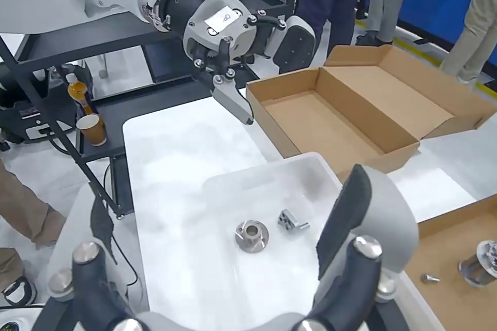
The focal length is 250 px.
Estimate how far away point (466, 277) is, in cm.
34.7
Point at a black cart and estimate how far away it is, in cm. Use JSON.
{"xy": [79, 38], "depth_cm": 68.9}
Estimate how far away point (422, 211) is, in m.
0.423
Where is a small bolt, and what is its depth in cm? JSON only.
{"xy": [429, 278], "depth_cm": 35.1}
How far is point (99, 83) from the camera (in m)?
1.952
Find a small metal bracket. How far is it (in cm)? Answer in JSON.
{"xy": [292, 221], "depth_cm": 40.3}
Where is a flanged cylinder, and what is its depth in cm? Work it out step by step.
Position in the image: (486, 265)
Endpoints: (482, 241), (492, 282)
Size in pixels = sqrt((492 - 482)^2 + (282 - 241)^2) = 42 px
Physical size ≈ 5.5 cm
Depth = focal length * physical size / size in pixels = 250 * 5.5 / 42 = 32.7 cm
